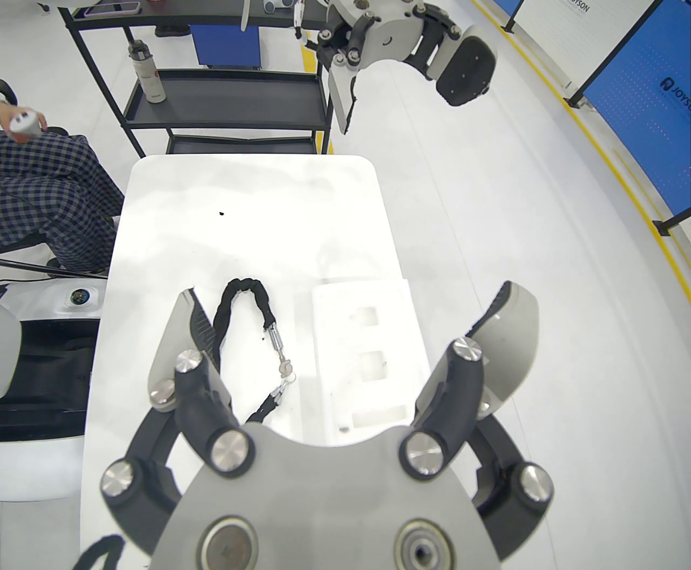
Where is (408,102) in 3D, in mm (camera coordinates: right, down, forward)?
(509, -1236, 1792)

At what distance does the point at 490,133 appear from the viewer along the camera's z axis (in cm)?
181.1

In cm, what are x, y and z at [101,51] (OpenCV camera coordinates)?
(-168.0, -159.8, 164.0)

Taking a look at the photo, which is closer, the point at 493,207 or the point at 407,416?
the point at 407,416

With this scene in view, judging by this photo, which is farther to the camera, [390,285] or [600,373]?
[600,373]

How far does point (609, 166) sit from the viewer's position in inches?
75.22

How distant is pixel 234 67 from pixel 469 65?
6.381 ft

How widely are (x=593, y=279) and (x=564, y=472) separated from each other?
1.087 metres

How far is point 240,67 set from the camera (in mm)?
1574

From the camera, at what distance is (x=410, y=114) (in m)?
1.741

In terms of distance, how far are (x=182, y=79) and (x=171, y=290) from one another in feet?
3.348

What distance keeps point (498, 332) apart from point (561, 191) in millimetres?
2293

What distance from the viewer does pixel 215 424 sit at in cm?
6.3

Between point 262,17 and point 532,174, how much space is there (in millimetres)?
1884

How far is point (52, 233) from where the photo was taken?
0.639 meters

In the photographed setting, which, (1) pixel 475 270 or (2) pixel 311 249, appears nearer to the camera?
(2) pixel 311 249

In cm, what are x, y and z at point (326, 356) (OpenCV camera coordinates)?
(-1.9, 14.3, 45.1)

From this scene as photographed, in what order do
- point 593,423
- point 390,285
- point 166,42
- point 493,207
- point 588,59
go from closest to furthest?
point 390,285 → point 593,423 → point 493,207 → point 166,42 → point 588,59

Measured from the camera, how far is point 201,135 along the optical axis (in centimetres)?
133.0

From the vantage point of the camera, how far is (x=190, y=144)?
4.244 ft

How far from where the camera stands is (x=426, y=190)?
1507mm

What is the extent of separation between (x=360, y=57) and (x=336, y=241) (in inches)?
15.68

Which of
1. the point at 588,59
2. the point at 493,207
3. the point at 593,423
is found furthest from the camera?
the point at 588,59
